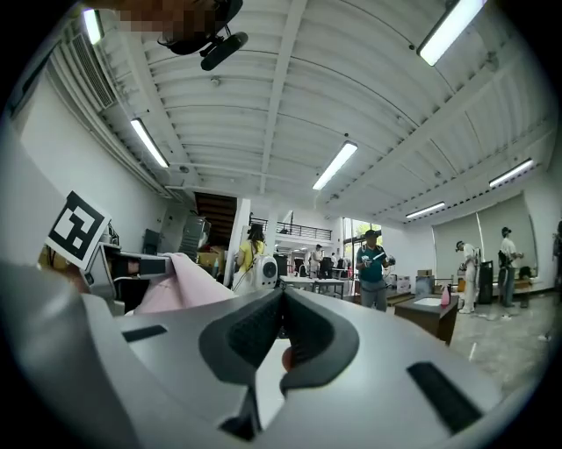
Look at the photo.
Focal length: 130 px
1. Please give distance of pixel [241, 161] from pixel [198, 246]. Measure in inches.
90.9
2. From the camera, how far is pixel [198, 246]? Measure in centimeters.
298.1
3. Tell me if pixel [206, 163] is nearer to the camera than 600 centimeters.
Yes
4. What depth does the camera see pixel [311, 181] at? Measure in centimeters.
286.8
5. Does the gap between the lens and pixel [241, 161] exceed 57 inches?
Yes
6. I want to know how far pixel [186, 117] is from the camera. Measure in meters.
1.396
